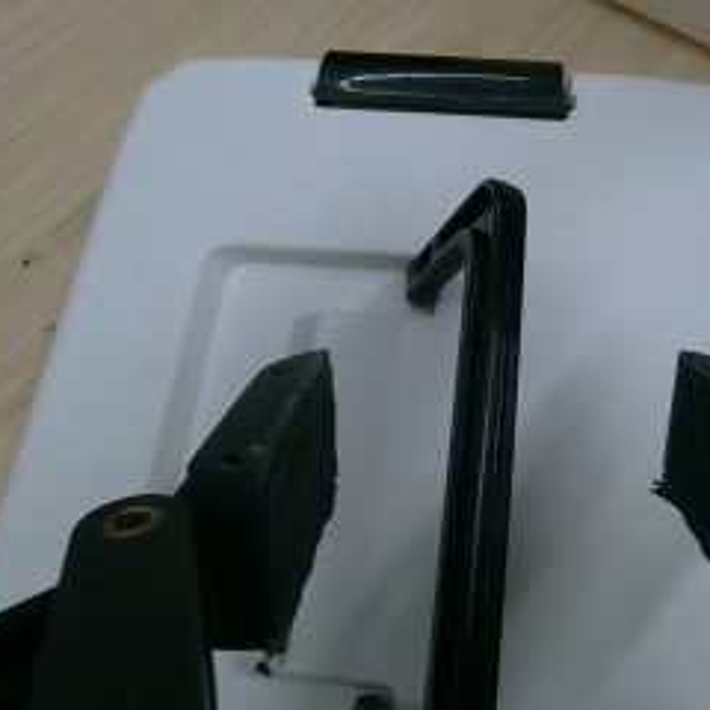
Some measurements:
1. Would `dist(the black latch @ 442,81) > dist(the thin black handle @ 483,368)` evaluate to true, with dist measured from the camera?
yes
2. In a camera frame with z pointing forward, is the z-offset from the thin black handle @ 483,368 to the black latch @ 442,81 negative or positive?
positive
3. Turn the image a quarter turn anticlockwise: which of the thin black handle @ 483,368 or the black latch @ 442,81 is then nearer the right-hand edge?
the thin black handle
